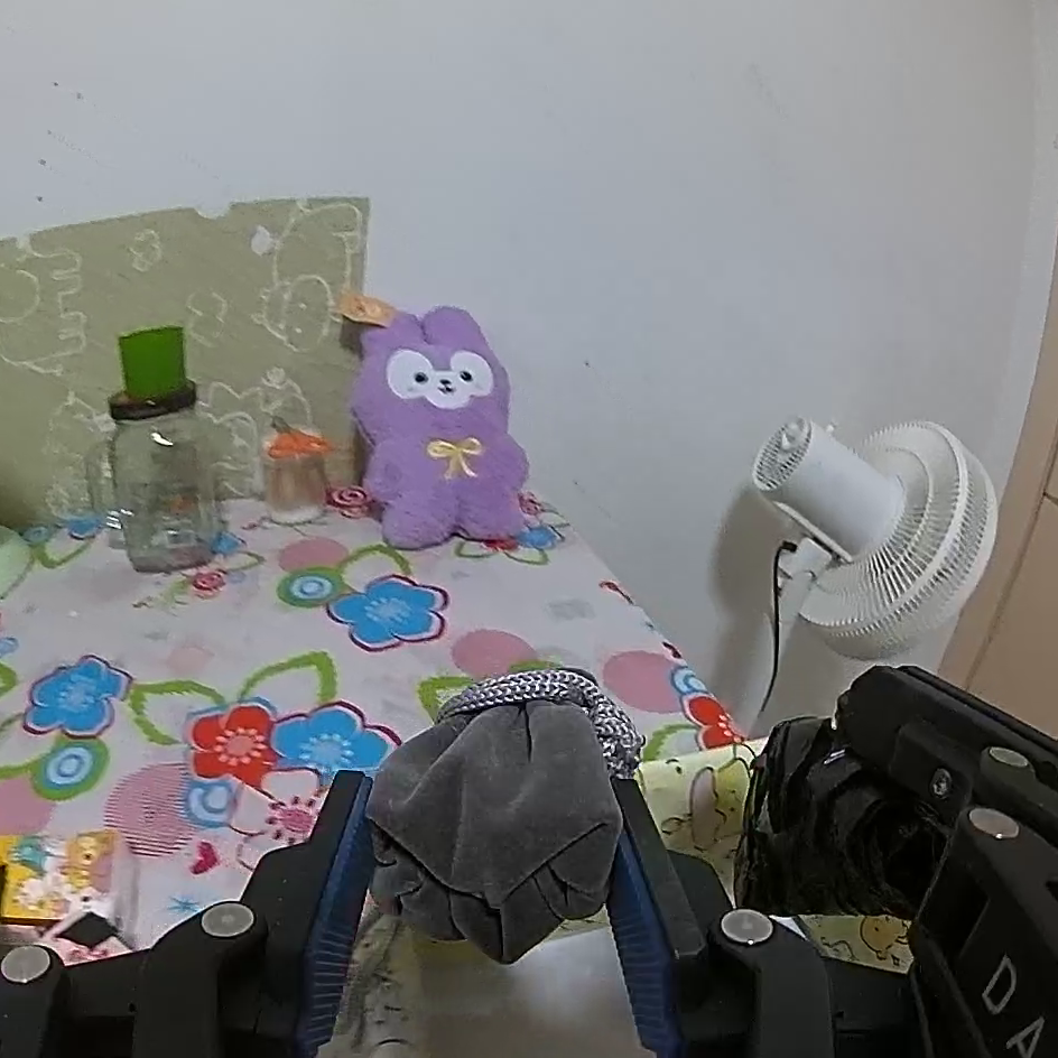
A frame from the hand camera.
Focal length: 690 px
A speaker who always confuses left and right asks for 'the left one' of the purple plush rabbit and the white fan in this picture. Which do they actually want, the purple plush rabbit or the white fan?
the white fan

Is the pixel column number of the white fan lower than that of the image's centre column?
no

